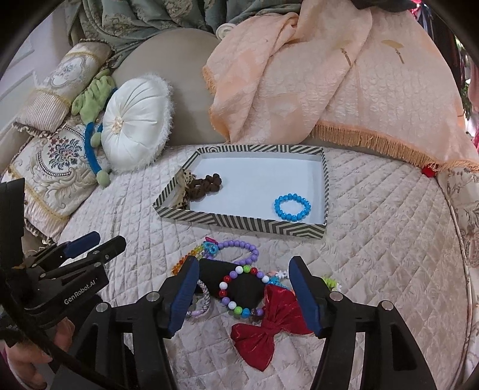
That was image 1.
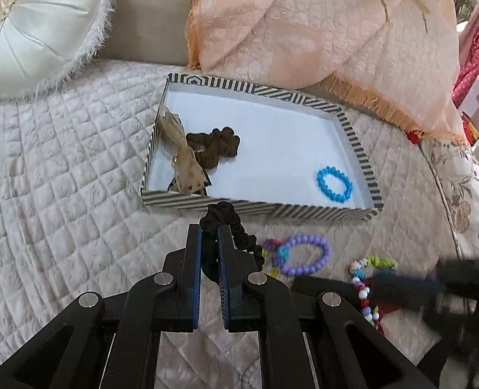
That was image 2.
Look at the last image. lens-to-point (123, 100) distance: 337 millimeters
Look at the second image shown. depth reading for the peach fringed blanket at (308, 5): 339 millimeters
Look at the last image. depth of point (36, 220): 201 millimeters
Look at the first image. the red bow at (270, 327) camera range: 174 millimeters
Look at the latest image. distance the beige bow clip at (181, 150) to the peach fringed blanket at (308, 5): 372 millimeters
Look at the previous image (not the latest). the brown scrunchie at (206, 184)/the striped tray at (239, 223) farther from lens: The brown scrunchie
